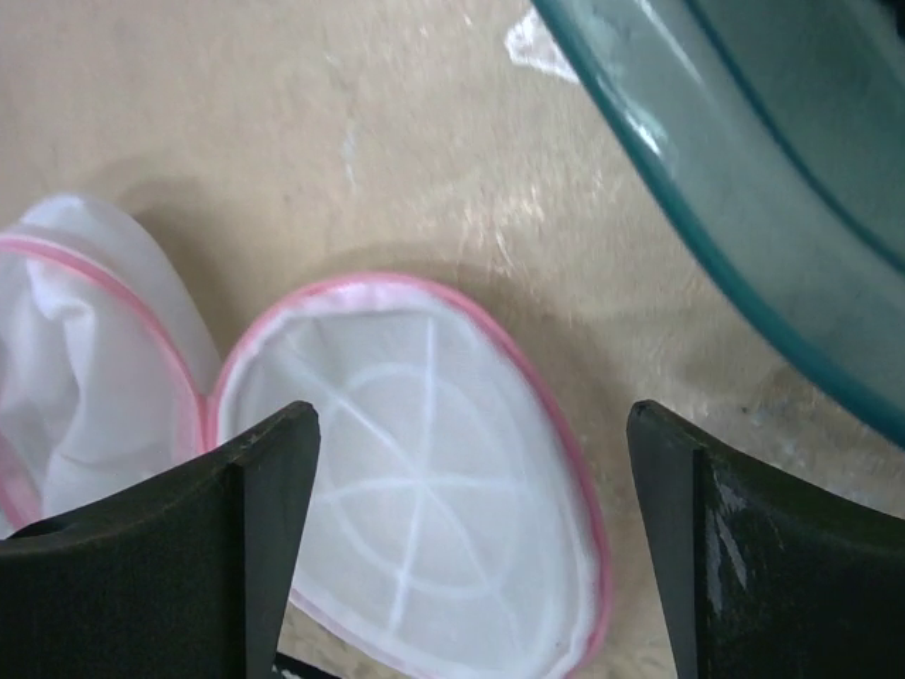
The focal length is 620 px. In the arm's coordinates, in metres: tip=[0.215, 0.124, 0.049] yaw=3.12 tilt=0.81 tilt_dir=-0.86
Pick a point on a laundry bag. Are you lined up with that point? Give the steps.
Laundry bag: pixel (453, 573)
Going straight down, the gripper lands at: (522, 383)
Gap right in the image ≈ -0.036 m
Gap up in the image ≈ -0.088 m
Image right, in the arm's axes = (cos(yaw), sin(yaw)) = (cos(3.12), sin(3.12)) = (-1.000, 0.022)
Image up, in the arm's axes = (-sin(yaw), cos(yaw)) = (-0.022, -1.000)
Move = gap right × image right + gap up × image up = -0.036 × (-1.000, 0.022) + (-0.088) × (-0.022, -1.000) = (0.038, 0.087) m
Goal = tip + move = (0.215, 0.124) + (0.038, 0.087) = (0.253, 0.211) m
Distance to move = √(0.038² + 0.087²) = 0.095 m
Lined up (within 0.02 m)? 0.095 ≥ 0.02, so no
